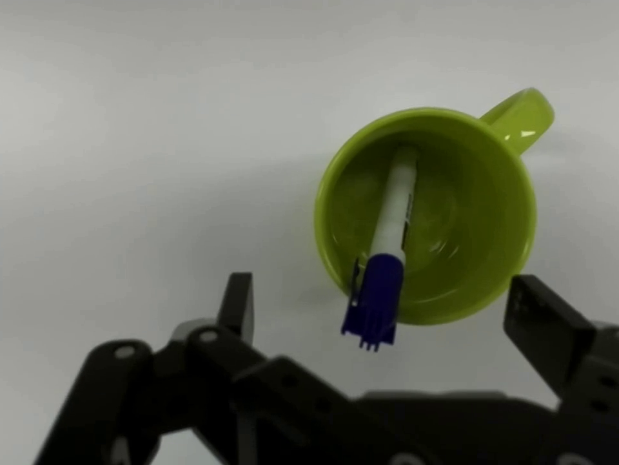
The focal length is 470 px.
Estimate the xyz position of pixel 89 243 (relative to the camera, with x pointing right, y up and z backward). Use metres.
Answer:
(-0.136, -0.007, -0.288)

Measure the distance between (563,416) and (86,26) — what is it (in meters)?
0.303

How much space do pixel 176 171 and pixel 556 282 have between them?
23.6 centimetres

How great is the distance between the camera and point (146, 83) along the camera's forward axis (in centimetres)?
27.9

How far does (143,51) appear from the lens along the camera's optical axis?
0.910ft

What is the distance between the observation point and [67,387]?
296mm

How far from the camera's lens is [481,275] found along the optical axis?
0.701 ft

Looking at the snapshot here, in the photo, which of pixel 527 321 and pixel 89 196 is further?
pixel 89 196

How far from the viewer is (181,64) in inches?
10.93

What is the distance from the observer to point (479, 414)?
92mm

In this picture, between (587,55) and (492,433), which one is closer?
(492,433)

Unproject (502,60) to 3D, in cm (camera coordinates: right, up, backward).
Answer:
(11.0, 9.8, -27.5)

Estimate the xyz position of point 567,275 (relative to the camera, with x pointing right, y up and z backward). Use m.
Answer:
(0.152, -0.025, -0.285)

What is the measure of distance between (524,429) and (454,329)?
0.207 meters

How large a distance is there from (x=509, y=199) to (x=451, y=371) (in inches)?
5.16

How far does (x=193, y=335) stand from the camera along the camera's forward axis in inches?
4.52

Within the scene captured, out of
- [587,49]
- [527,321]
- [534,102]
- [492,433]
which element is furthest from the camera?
[587,49]

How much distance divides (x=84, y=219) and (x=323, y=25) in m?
0.184

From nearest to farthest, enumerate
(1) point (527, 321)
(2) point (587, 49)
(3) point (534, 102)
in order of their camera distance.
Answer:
1. (1) point (527, 321)
2. (3) point (534, 102)
3. (2) point (587, 49)

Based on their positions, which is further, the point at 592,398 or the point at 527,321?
the point at 527,321

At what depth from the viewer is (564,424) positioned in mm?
79

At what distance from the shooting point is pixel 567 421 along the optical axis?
80 millimetres

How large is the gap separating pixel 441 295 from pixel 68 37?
0.257m
